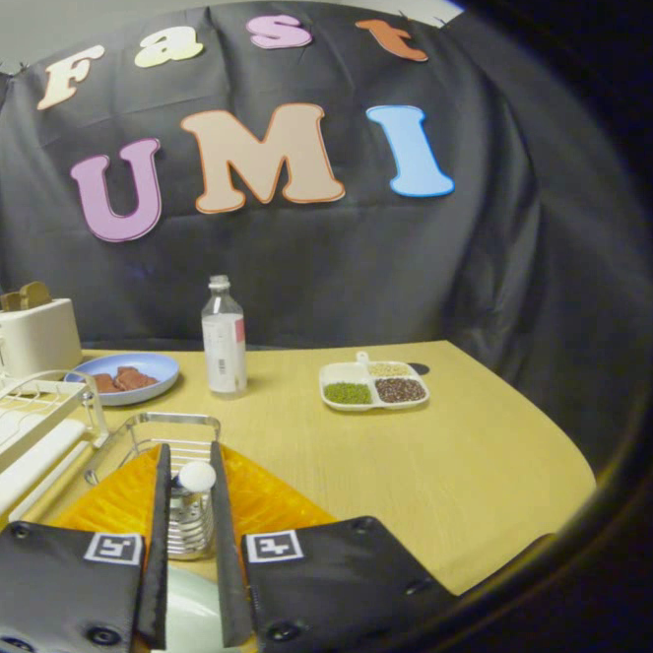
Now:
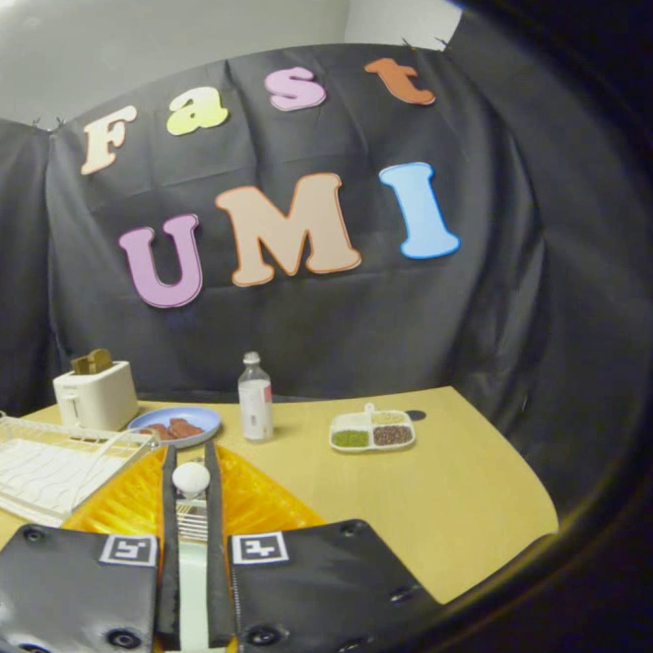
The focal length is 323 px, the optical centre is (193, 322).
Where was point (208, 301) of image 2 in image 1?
[167, 233]
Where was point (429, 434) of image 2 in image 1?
[441, 393]
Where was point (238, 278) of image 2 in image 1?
[203, 204]
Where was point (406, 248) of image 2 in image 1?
[395, 185]
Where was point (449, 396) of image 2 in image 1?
[449, 351]
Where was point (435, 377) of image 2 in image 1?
[431, 328]
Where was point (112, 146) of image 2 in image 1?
[74, 81]
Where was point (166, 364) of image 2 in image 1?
[118, 308]
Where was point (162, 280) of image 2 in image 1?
[115, 210]
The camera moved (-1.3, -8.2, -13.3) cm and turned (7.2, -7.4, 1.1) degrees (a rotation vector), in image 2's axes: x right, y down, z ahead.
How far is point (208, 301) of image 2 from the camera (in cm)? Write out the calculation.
Match in image 1: (167, 233)
Lens distortion: too large to triangulate
Estimated depth ≈ 94.2 cm
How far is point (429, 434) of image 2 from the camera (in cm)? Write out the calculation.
Match in image 1: (441, 393)
Lens distortion: too large to triangulate
Estimated depth ≈ 42.5 cm
